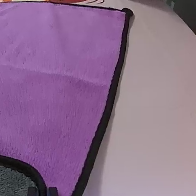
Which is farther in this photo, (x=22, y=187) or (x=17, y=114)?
(x=17, y=114)

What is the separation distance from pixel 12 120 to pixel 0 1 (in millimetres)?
320

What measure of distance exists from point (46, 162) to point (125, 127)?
0.085 metres

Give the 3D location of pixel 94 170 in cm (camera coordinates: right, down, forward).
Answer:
(-0.1, 6.2, 16.7)

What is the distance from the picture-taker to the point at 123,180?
166mm

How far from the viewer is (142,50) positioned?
11.14 inches

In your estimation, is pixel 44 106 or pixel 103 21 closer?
pixel 44 106

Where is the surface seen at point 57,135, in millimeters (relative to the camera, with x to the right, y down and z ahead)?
(-36, 34, 177)

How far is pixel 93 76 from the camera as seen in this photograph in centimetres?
23.2

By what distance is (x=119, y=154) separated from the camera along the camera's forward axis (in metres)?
0.181

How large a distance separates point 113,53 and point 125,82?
1.87 inches

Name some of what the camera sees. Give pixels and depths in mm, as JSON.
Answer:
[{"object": "round white table", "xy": [183, 117], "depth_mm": 218}]

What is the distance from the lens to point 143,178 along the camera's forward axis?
169 mm

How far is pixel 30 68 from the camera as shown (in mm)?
230

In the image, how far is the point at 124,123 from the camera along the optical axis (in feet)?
0.664

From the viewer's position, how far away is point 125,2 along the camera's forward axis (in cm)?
38.4

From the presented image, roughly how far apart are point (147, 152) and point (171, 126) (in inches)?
1.76
